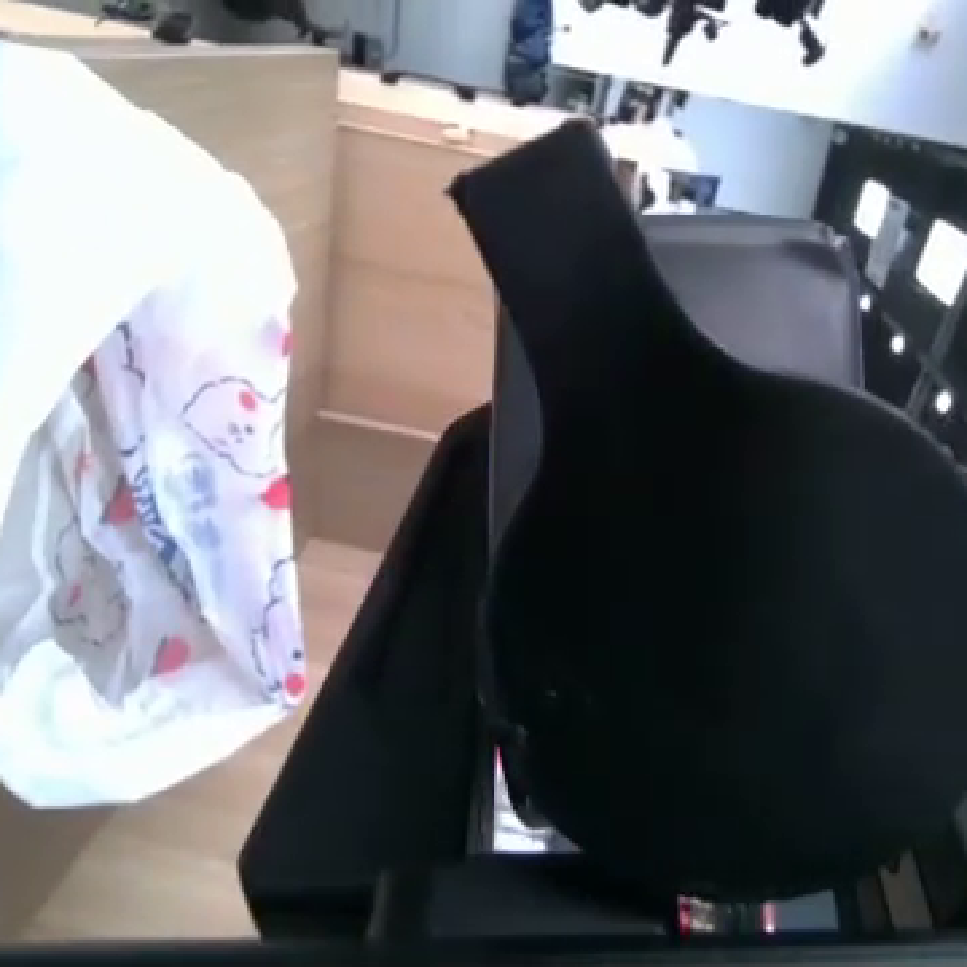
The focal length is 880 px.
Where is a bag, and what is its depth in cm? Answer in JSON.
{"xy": [87, 487], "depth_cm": 47.2}
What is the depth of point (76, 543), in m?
0.48
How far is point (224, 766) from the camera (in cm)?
62.7
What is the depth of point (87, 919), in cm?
51.3
